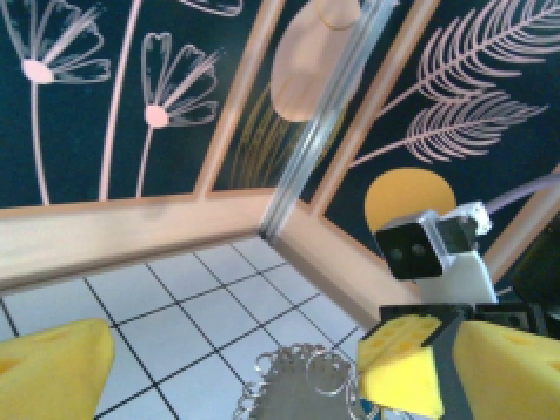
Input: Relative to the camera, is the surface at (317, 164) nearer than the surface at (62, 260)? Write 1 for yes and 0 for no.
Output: 0
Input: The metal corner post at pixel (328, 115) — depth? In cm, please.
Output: 74.8 cm or so.
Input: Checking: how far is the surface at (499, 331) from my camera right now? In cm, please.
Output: Maybe 8.2 cm.
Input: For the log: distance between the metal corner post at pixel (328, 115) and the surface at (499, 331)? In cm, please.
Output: Around 70.9 cm, point to point.
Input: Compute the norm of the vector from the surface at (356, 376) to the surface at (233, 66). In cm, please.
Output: Around 47.1 cm.
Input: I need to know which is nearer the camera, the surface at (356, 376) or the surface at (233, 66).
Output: I'd say the surface at (356, 376).
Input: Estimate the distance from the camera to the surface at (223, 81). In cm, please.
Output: The surface at (223, 81) sits about 52.5 cm away.
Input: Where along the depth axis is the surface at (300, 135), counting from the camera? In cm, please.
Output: Around 76.6 cm.
